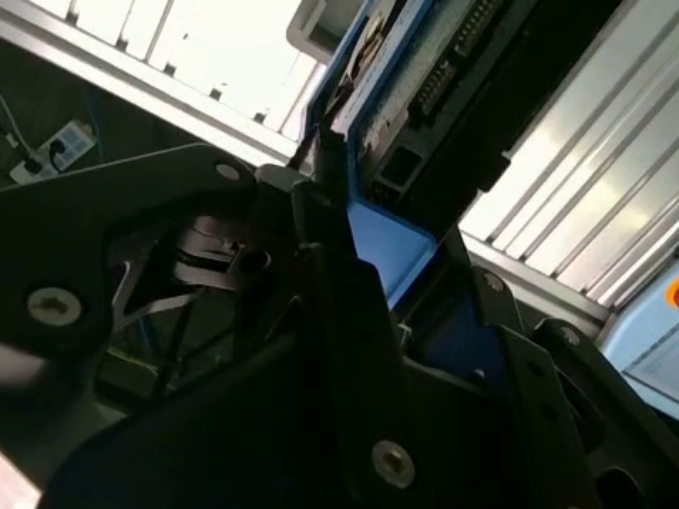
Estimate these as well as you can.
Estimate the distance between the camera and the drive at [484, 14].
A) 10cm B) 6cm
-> A
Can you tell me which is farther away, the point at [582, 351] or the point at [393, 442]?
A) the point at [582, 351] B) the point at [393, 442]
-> A
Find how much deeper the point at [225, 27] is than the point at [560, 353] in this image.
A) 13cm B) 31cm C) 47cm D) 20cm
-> B
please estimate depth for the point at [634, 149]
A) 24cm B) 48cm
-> B
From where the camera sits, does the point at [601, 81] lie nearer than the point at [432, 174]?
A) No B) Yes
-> A
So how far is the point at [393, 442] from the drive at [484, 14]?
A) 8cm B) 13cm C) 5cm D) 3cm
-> A
